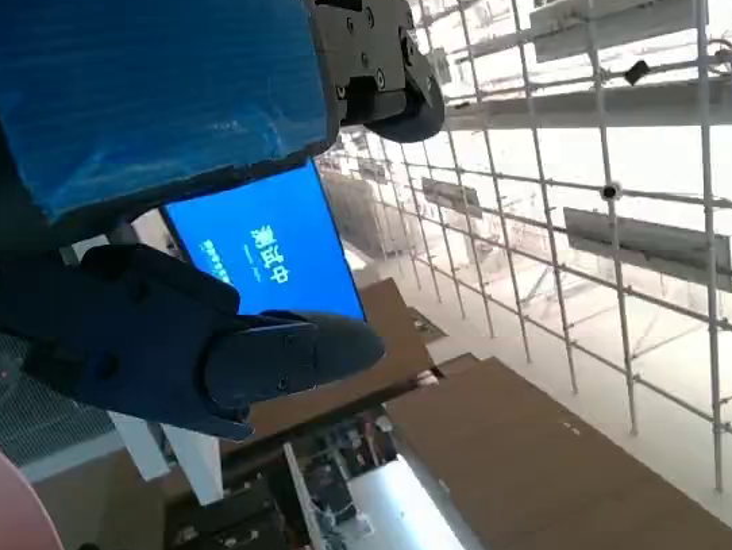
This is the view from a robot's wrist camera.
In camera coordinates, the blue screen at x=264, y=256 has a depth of 1.21 m.
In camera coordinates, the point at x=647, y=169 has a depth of 2.95 m.
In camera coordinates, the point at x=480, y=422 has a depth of 3.01 m.
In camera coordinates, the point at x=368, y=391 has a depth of 3.55 m.
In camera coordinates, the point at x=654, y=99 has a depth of 2.69 m.
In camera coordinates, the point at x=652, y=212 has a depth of 3.03 m.
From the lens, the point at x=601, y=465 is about 2.59 m away.
